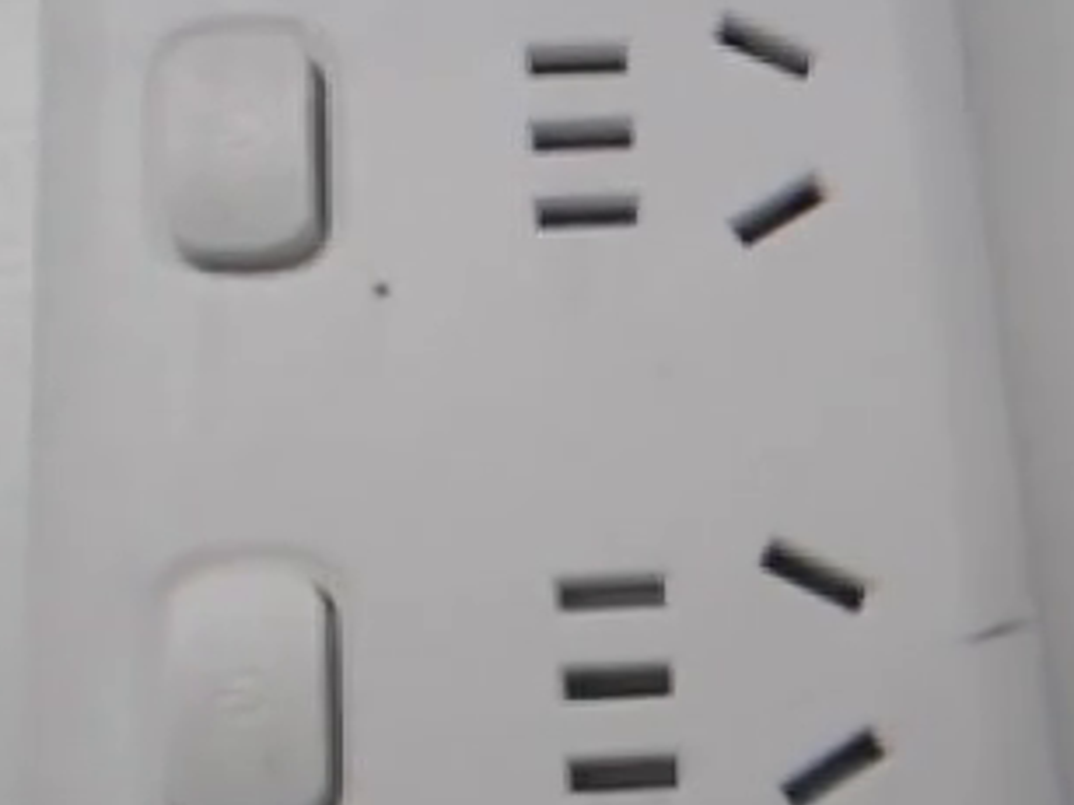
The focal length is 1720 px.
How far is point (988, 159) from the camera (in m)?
0.161
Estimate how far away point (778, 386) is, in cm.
12.2
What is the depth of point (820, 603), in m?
0.117
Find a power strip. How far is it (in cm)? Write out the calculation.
Location: (540, 799)
Edge pixels: (36, 509), (1016, 509)
Span in the image = 1016 - 36 = 980 px
Real span ≈ 6.8 cm
Distance = focal length * real span / span in the image = 1720 * 6.8 / 980 = 11.9 cm
